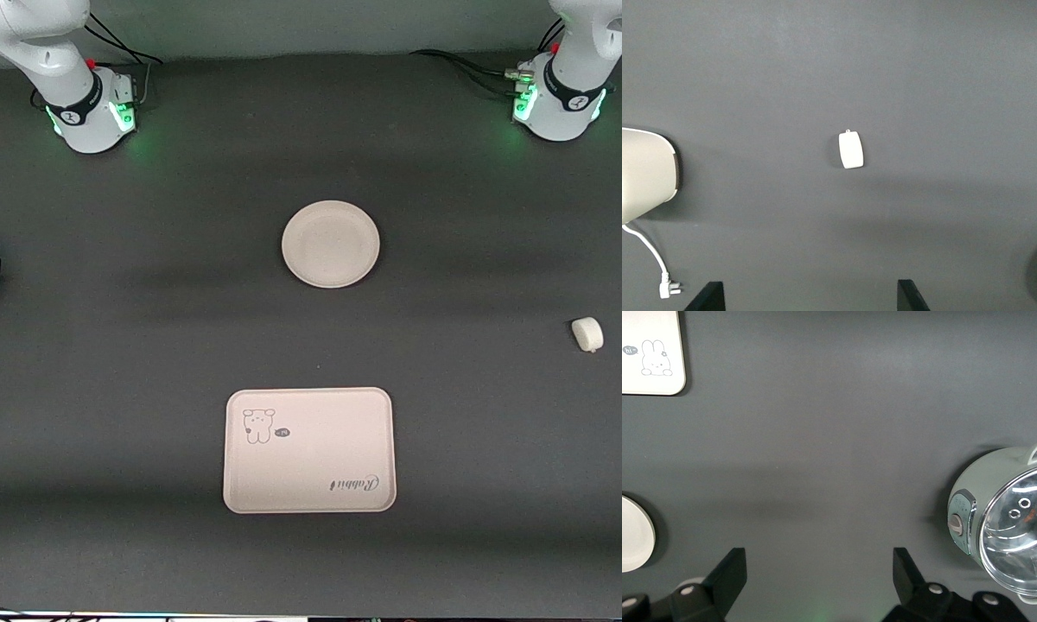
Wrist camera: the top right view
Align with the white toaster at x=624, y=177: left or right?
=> Left.
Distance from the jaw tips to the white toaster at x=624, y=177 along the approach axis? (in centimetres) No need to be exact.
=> 26 centimeters.
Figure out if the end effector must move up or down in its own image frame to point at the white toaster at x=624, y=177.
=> Up.
